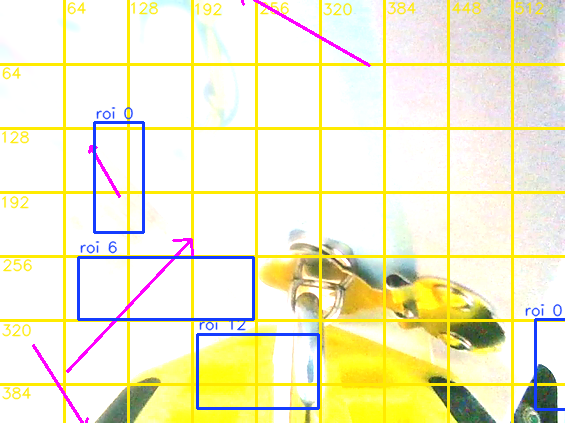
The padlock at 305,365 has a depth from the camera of 6.1 cm.
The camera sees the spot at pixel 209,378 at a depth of 6.5 cm.
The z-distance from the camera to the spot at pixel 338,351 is 7.2 cm.
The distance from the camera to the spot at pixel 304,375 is 6.2 cm.
